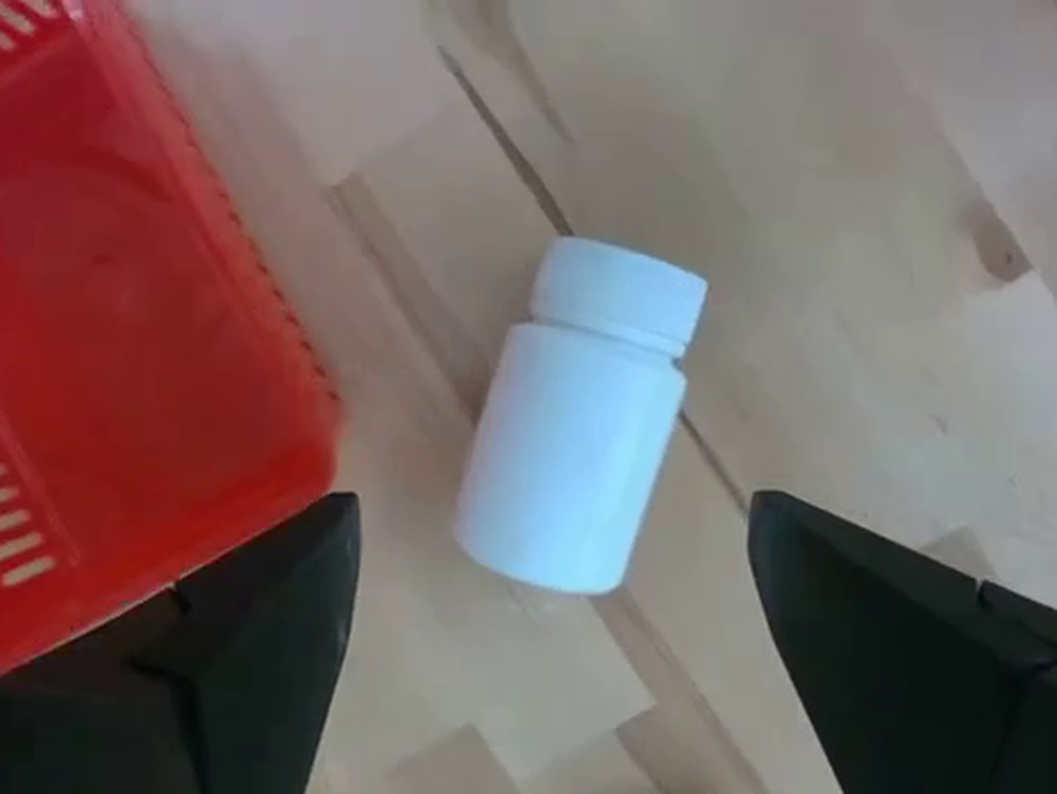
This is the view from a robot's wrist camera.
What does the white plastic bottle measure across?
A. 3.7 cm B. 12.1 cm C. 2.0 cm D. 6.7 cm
A
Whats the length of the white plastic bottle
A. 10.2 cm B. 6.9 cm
B
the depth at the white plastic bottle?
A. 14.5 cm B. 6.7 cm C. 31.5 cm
A
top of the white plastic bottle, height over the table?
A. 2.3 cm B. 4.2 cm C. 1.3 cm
B
